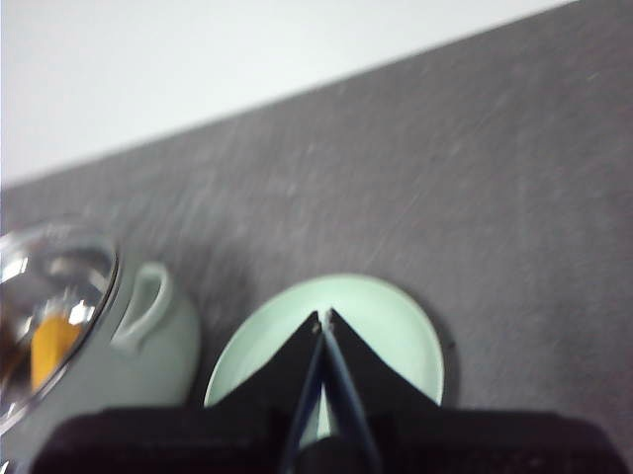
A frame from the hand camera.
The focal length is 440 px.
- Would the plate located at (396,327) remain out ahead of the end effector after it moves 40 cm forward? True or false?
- False
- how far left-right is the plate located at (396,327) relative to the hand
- 6.1 cm to the right
